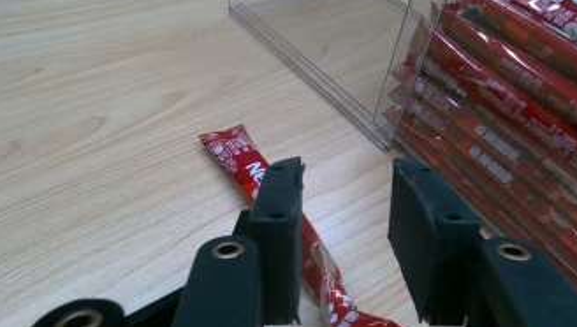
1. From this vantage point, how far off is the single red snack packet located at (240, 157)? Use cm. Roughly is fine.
Approx. 20 cm
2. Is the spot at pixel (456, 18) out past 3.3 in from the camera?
Yep
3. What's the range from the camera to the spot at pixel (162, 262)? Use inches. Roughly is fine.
Approx. 7 in
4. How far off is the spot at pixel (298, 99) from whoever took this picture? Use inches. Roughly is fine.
Approx. 10 in
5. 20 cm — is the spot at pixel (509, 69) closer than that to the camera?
Yep
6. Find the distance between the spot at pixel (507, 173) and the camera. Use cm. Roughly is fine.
Approx. 17 cm
